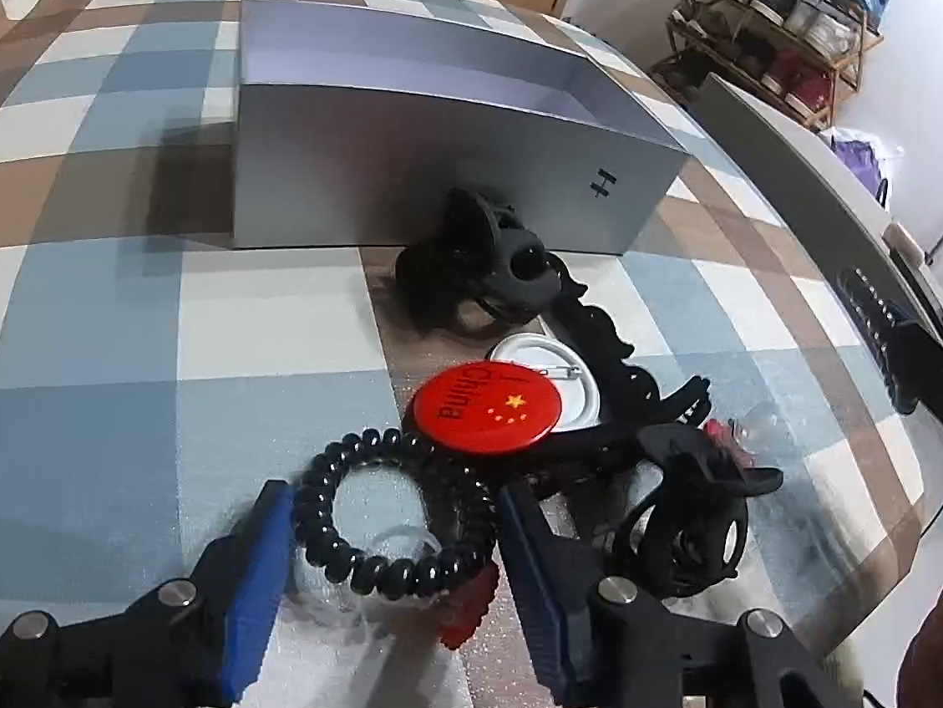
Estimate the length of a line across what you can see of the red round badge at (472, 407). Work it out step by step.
True size: about 4.2 cm
Edge pixels: (413, 407), (561, 407)
Apparent size = 561 - 413 = 148 px
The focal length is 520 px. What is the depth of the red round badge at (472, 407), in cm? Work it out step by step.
Depth = focal length * true size / apparent size = 520 * 4.2 / 148 = 14.8 cm
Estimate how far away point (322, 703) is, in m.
0.099
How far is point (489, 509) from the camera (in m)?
0.124
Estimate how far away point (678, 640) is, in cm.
6.1
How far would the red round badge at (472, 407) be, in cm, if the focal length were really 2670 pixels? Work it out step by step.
Depth = focal length * true size / apparent size = 2670 * 4.2 / 148 = 75.8 cm
